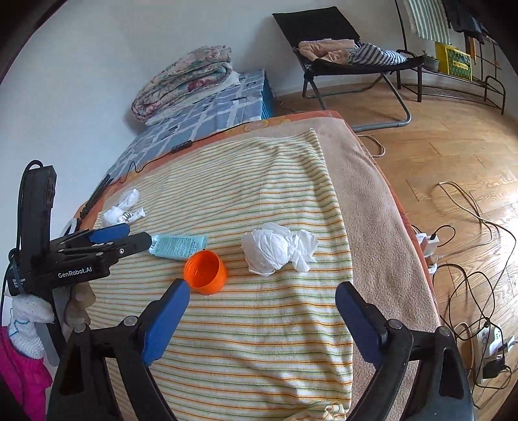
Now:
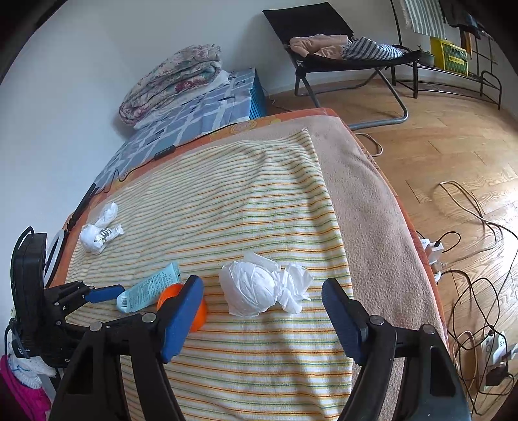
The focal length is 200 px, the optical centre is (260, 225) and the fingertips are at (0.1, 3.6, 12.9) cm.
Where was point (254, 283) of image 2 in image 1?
[272, 242]
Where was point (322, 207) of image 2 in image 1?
[326, 191]
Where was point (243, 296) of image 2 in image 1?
[263, 253]
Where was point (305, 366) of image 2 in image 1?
[312, 315]
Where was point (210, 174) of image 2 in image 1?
[230, 165]
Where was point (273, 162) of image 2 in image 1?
[284, 156]
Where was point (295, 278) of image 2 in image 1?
[304, 241]
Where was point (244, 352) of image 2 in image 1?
[260, 307]
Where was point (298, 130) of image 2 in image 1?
[306, 129]
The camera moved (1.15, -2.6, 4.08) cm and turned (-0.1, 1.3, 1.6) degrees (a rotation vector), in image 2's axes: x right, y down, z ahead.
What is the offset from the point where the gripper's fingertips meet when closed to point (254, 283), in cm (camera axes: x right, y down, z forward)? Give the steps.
Match in image 1: (272, 242)
Lens distortion: small
With the camera's turn undone = (272, 242) rotated by (0.1, -1.3, -1.6) degrees = (268, 241)
Shift in y = 241 - 283 = -42 px
Pixels from centre = 241 - 225 = 16 px
Depth = (focal length · move down - pixels from centre · move ahead) / shift = (200 · (-2.6) - 16 · 4.08) / (-42) = (-520 - 65.28) / (-42) = -585.28 / (-42) = 13.9 cm
Right of the camera ≈ -0.4 cm
Down from the camera ≈ 4.2 cm
From the fingertips = (right, down, depth) - fingertips = (-0.4, 4.2, 13.9) - (0.1, 3.6, 12.9) = (-0.5, 0.6, 1.0) cm
Between the fingers? maybe
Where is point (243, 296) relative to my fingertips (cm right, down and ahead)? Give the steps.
Match in image 1: (263, 253)
Lens distortion: too large to triangulate
Estimated depth ≈ 13.9 cm
Right of the camera ≈ -1.3 cm
Down from the camera ≈ 5.2 cm
From the fingertips = (right, down, depth) - fingertips = (-1.3, 5.2, 13.9) - (0.1, 3.6, 12.9) = (-1.4, 1.6, 1.0) cm
Between the fingers? maybe
